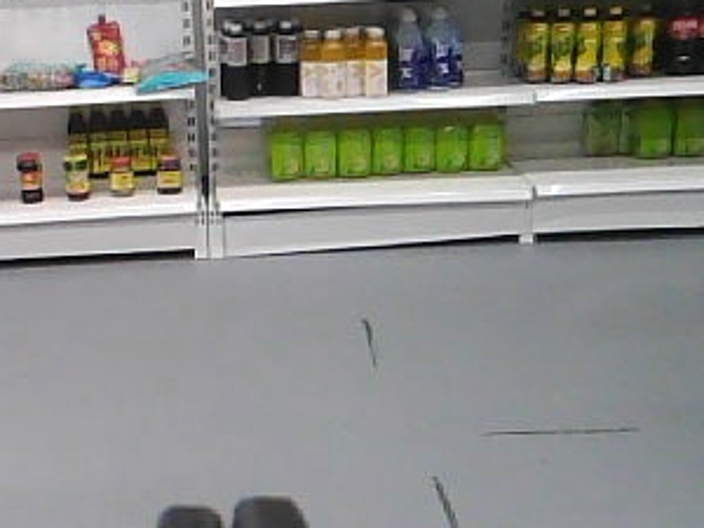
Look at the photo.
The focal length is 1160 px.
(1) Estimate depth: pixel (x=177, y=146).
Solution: 355.6 centimetres
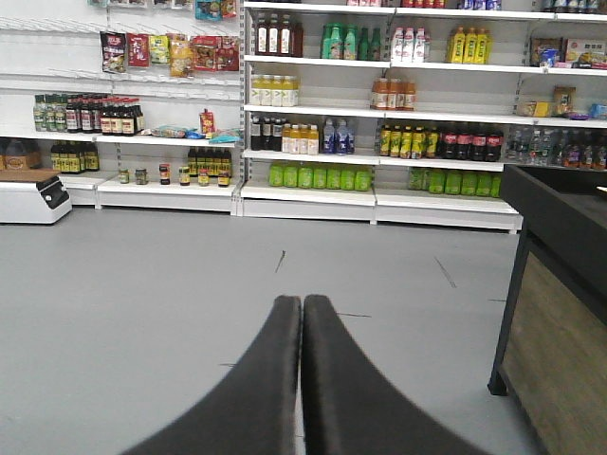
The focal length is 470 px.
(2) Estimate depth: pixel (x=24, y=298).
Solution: 198.8 centimetres
